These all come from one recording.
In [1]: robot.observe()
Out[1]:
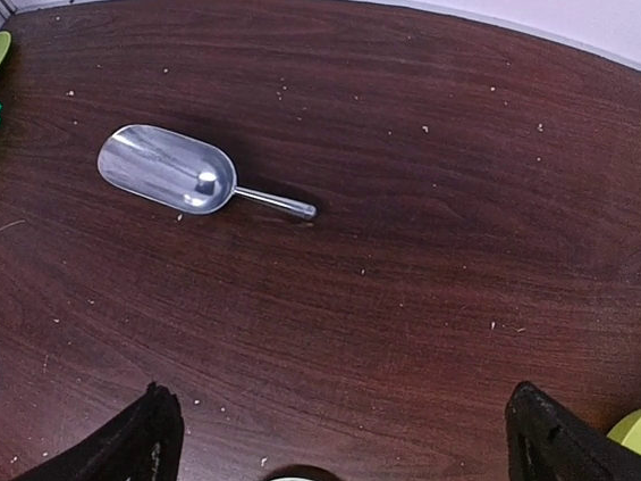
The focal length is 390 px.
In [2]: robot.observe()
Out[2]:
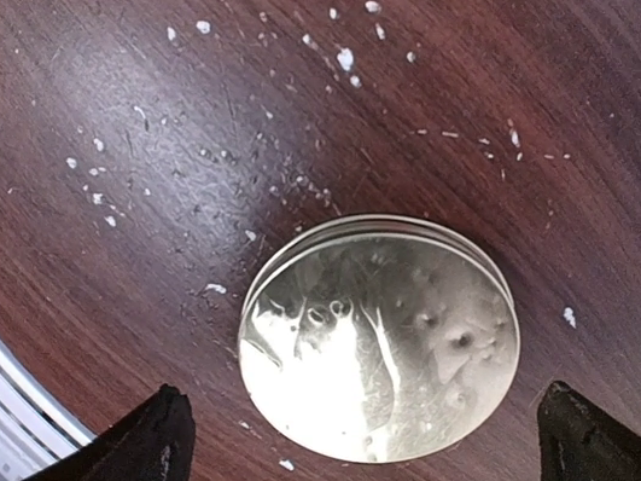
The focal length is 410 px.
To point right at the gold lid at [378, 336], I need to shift 0.004 m right and 0.010 m up.
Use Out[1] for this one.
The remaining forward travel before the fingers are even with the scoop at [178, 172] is 0.197 m.
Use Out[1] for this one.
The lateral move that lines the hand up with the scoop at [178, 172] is 0.120 m left.
